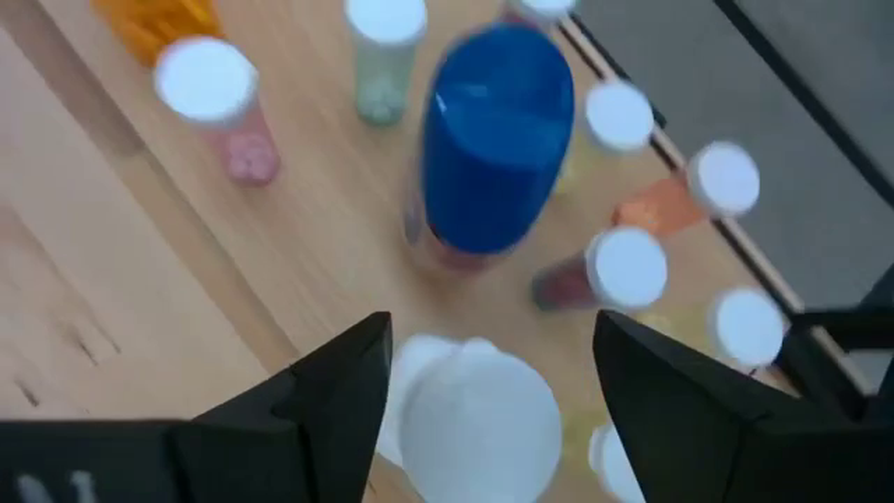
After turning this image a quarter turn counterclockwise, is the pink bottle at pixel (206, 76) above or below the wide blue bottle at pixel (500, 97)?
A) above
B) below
B
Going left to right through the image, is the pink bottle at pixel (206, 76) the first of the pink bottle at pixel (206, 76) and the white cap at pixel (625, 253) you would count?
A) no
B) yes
B
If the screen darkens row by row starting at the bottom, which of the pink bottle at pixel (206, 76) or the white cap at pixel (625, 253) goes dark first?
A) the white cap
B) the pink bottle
A
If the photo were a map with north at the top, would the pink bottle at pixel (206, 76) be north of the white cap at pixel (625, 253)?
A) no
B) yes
B
